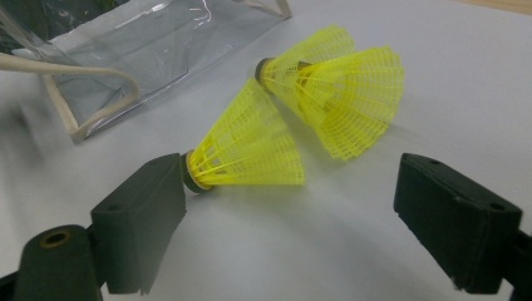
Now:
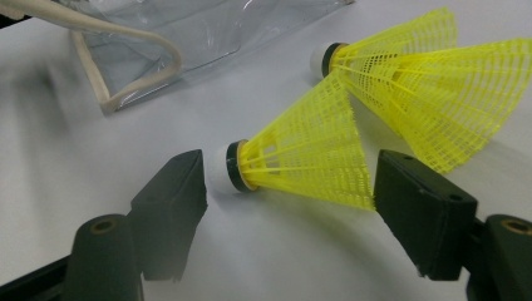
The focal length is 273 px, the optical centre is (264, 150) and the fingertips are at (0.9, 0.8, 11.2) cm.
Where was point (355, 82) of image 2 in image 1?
[279, 91]
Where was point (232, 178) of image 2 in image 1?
[187, 183]
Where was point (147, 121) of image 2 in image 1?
[113, 144]
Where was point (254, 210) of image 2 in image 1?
[211, 206]
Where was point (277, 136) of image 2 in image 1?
[214, 140]
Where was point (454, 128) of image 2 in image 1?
[363, 119]
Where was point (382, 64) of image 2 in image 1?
[295, 74]
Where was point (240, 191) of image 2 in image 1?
[197, 192]
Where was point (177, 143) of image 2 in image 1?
[141, 159]
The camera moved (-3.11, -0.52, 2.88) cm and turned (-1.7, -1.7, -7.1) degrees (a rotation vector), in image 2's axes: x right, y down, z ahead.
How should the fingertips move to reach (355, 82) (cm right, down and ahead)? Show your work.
Match in image 1: (279, 91)
Lens distortion: small
With the camera's turn undone = (279, 91) rotated by (1.7, 1.7, 7.1) degrees = (295, 85)
Disparity in x = 295 - 355 = -60 px
Pixels from centre = 295 - 264 = 31 px
Depth = (focal length × move right - pixels from centre × move ahead) / disparity = (273 × (-3.11) - 31 × 2.88) / (-60) = (-849.03 - 89.28) / (-60) = -938.31 / (-60) = 15.6 cm
Right of the camera = (x - centre x) × depth / focal length = (355 - 264) × 15.6 / 273 = 5.2 cm
Down from the camera = (y - centre y) × depth / focal length = (82 - 150) × 15.6 / 273 = -3.9 cm
From the fingertips = (right, down, depth) - fingertips = (5.2, -3.9, 15.6) - (0.9, 0.8, 11.2) = (4.3, -4.7, 4.4) cm
Between the fingers? no
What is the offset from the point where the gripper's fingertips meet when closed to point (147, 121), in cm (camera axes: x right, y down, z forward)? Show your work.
Match in image 1: (113, 144)
Lens distortion: small
With the camera's turn undone = (113, 144) rotated by (1.7, 1.7, 7.1) degrees = (125, 118)
Disparity in x = 125 - 147 = -22 px
Pixels from centre = 125 - 264 = -139 px
Depth = (focal length × move right - pixels from centre × move ahead) / disparity = (273 × (-3.11) - (-139) × 2.88) / (-22) = (-849.03 - (-400.32)) / (-22) = -448.71 / (-22) = 20.4 cm
Right of the camera = (x - centre x) × depth / focal length = (147 - 264) × 20.4 / 273 = -8.7 cm
Down from the camera = (y - centre y) × depth / focal length = (121 - 150) × 20.4 / 273 = -2.2 cm
From the fingertips = (right, down, depth) - fingertips = (-8.7, -2.2, 20.4) - (0.9, 0.8, 11.2) = (-9.6, -3.0, 9.2) cm
Between the fingers? no
